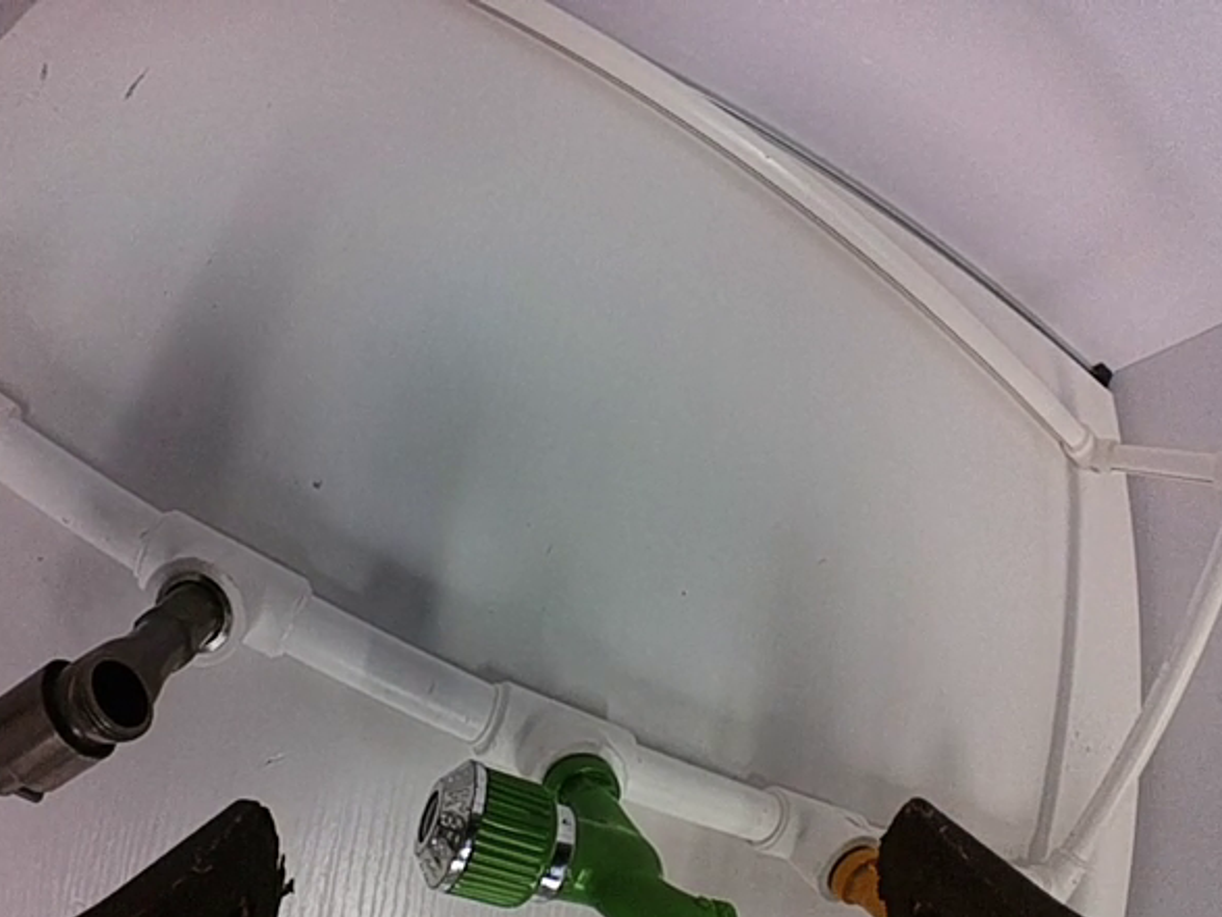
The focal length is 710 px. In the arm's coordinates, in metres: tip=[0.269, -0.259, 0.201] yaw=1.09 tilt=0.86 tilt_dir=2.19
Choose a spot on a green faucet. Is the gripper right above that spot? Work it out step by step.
Green faucet: at (506, 841)
Where the gripper would land: (356, 741)
Offset right in the picture ~ 0.016 m
Offset up in the picture ~ -0.015 m
Picture right, in the arm's axes = (cos(yaw), sin(yaw)) = (cos(1.09), sin(1.09)) = (0.462, 0.887)
Picture up, in the arm's axes = (-sin(yaw), cos(yaw)) = (-0.887, 0.462)
Move = offset right * picture right + offset up * picture up = 0.016 * (0.462, 0.887) + (-0.015) * (-0.887, 0.462) = (0.021, 0.007) m
Target = tip + move = (0.269, -0.259) + (0.021, 0.007) = (0.290, -0.252) m
Length of the move = sqrt(0.021**2 + 0.007**2) = 0.022 m
Lined up (within 0.02 m)? 0.022 >= 0.02, so no
